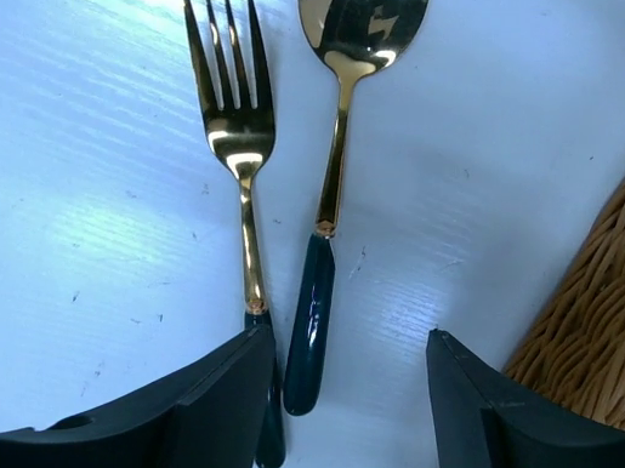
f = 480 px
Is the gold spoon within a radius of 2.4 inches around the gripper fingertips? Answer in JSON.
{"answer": false}
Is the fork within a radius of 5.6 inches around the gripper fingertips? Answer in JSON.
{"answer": true}
